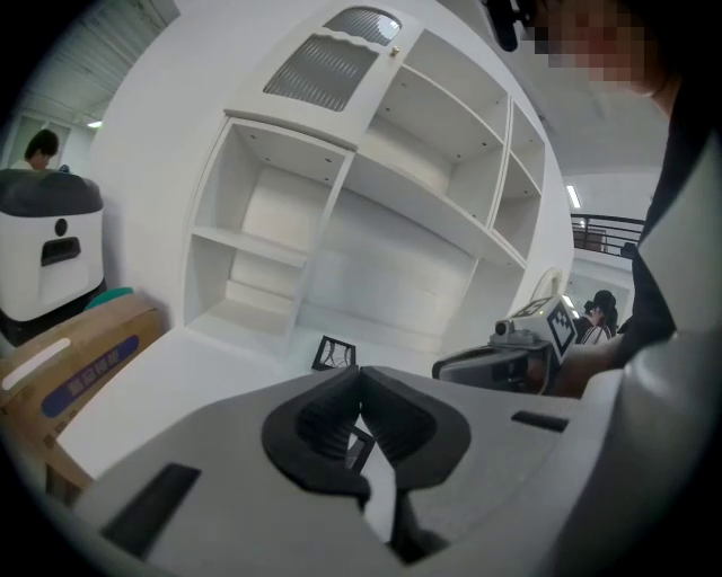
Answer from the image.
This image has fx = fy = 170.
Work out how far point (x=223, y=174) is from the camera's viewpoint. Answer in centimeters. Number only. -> 28.3
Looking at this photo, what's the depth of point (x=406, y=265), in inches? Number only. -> 26.0
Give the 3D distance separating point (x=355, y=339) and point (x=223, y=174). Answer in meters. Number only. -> 0.671
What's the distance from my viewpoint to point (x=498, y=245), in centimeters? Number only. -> 44.1
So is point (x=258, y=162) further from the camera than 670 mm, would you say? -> No.
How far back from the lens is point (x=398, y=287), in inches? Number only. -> 26.6
